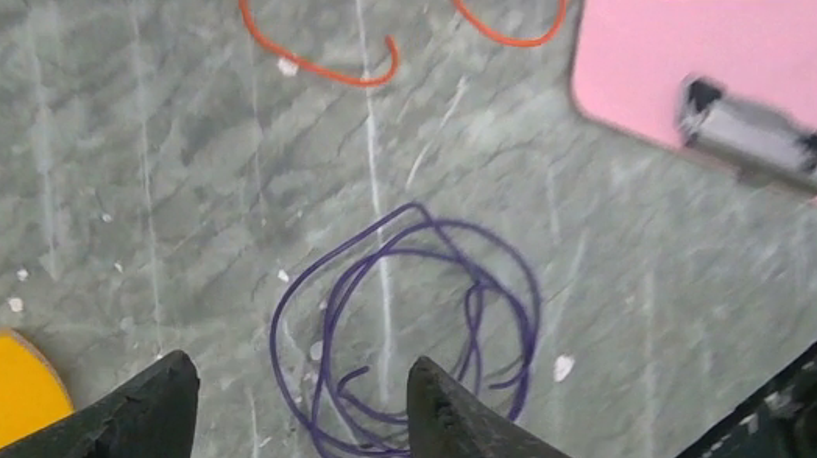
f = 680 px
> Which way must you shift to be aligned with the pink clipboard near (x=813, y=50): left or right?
Right, that's it.
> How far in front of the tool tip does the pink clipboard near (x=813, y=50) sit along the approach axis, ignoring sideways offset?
20.3 cm forward.
